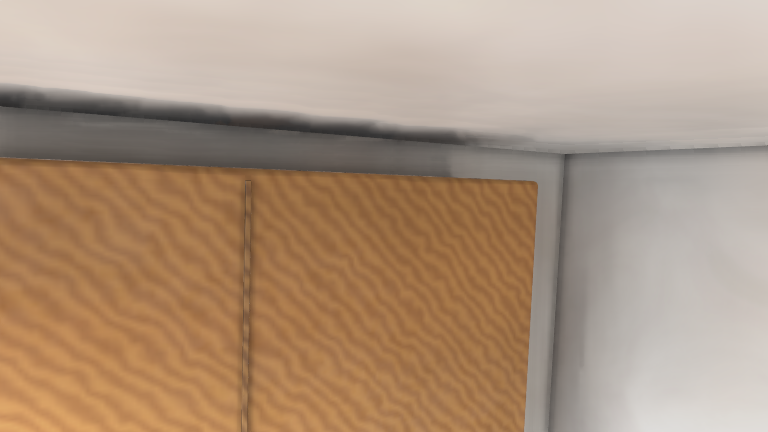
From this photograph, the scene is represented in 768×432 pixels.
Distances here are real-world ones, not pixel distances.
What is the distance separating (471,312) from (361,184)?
1.265 feet

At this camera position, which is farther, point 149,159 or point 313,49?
point 149,159

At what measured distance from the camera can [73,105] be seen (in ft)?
2.831

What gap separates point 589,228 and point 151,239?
128.3 centimetres

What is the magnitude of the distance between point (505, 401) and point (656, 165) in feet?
2.534

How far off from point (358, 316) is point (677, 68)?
0.661 meters

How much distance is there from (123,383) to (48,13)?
1.895 feet

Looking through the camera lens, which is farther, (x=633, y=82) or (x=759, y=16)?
(x=633, y=82)

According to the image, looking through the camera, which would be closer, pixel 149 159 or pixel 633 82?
pixel 633 82

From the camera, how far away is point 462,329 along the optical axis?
3.467 ft

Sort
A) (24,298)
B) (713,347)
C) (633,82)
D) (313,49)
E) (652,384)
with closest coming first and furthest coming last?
(313,49), (633,82), (24,298), (713,347), (652,384)

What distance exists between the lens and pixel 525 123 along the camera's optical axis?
0.891m

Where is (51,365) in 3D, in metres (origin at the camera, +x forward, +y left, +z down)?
(0.700, 0.475, 0.213)

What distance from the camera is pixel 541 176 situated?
1589 mm

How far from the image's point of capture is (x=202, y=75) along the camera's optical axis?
567mm

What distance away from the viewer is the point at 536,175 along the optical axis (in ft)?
5.178

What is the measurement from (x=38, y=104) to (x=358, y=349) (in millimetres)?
725

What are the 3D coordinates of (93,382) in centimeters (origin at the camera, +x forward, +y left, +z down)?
(72.7, 43.1, 24.7)

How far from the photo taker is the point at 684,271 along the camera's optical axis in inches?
50.81

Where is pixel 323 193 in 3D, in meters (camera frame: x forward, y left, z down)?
(0.879, 0.108, -0.040)

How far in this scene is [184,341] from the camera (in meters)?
0.785

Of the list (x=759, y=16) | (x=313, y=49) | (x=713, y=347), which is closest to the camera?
(x=759, y=16)

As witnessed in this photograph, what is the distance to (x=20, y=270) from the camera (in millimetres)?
674
